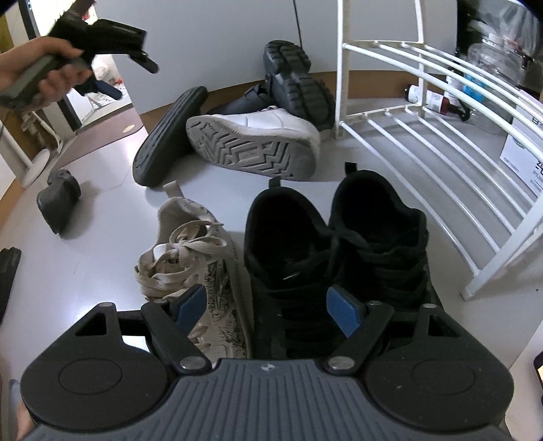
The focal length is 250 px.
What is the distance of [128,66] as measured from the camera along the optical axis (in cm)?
48.9

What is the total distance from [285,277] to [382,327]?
16.2 cm

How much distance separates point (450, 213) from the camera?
0.340m

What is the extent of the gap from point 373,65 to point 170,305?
728 millimetres

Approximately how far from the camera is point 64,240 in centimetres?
47.5

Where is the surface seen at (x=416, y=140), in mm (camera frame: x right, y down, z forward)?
(327, -200, 466)

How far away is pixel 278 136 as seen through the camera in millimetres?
389

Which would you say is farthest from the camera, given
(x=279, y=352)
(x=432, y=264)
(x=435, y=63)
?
(x=435, y=63)

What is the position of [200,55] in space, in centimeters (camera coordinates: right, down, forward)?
(-17.4, -43.8, 50.3)

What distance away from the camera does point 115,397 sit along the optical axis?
0.130 ft

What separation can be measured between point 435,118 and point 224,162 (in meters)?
0.551

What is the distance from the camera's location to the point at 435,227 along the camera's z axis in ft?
1.081

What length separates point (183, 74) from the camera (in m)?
0.539

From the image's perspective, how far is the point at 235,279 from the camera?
294 millimetres

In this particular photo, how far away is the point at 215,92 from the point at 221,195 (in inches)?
13.38

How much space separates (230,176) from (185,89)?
325 millimetres

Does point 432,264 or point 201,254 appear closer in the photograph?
point 201,254

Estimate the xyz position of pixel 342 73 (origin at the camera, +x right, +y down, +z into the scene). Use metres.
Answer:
(0.137, -0.295, 0.393)

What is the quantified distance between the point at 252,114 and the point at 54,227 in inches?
21.28

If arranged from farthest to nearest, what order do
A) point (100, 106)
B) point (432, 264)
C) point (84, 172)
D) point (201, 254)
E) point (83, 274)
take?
1. point (100, 106)
2. point (84, 172)
3. point (83, 274)
4. point (432, 264)
5. point (201, 254)

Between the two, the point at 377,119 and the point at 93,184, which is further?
the point at 93,184

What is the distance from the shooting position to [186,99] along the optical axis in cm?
52.4

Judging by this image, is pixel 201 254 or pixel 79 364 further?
pixel 201 254
